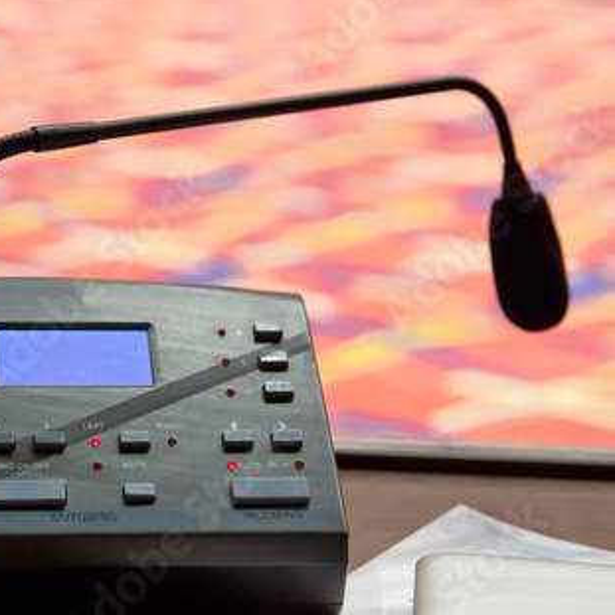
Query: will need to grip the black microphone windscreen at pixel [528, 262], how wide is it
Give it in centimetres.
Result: 2.6 cm
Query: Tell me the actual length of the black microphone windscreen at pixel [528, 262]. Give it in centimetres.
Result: 5.0 cm
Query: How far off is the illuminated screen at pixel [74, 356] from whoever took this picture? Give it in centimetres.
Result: 68.7 cm
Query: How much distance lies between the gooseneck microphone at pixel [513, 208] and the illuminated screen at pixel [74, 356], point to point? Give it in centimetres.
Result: 17.9 cm
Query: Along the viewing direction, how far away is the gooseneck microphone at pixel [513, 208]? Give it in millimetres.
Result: 745 mm
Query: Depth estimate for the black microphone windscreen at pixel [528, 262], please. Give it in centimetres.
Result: 74.7 cm
